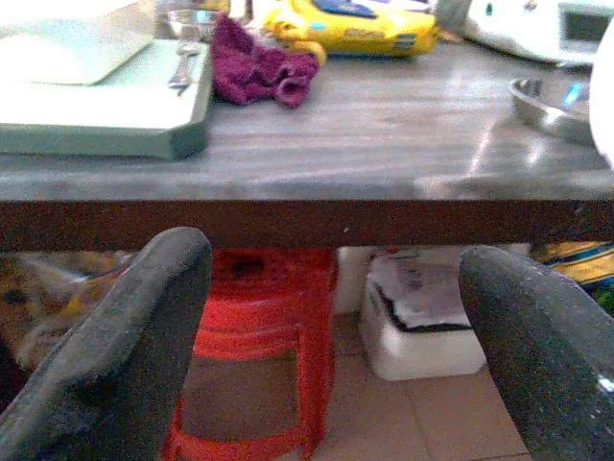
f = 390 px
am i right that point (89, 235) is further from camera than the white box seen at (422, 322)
nope
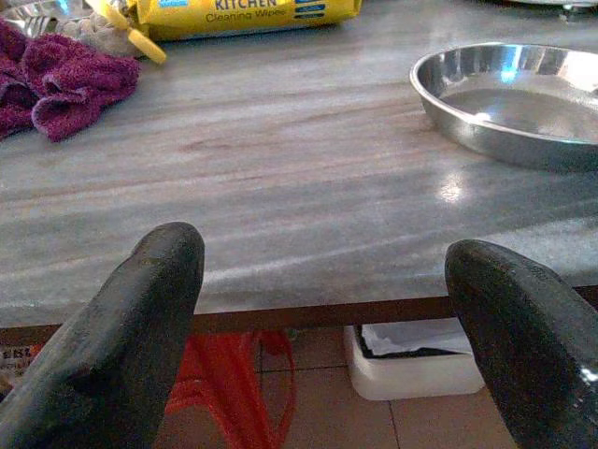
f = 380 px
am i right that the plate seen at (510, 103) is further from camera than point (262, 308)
yep
